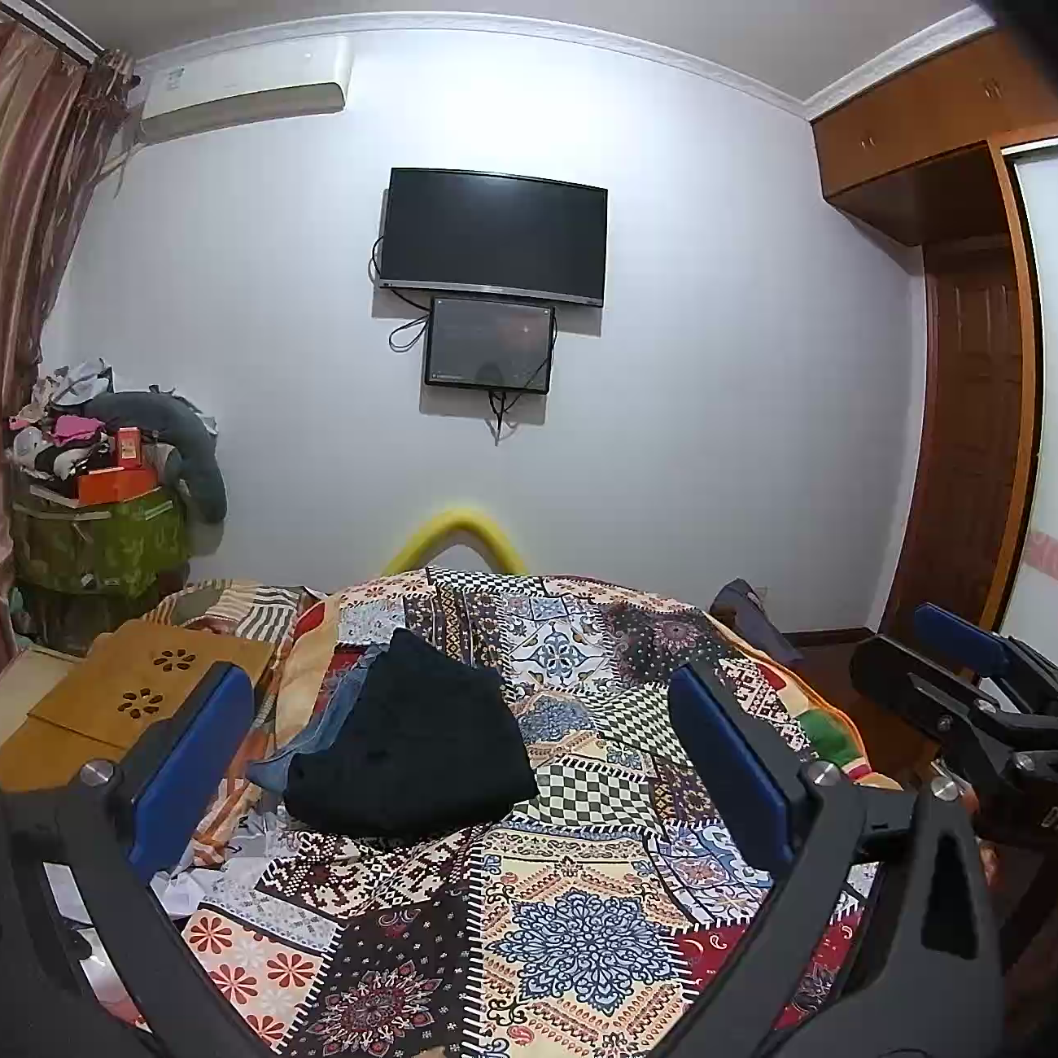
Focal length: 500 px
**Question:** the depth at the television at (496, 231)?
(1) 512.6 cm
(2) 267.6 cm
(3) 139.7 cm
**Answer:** (3)

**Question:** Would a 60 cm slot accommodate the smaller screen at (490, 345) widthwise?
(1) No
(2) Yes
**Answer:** (2)

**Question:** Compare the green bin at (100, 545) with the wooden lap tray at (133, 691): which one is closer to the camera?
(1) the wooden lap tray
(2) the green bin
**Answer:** (1)

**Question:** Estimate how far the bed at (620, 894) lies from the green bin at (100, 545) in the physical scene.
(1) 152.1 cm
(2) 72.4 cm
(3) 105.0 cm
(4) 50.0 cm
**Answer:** (1)

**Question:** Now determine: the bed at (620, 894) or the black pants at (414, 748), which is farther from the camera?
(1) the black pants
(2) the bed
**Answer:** (1)

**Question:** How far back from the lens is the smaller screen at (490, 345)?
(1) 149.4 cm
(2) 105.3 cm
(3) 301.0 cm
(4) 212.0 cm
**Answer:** (1)

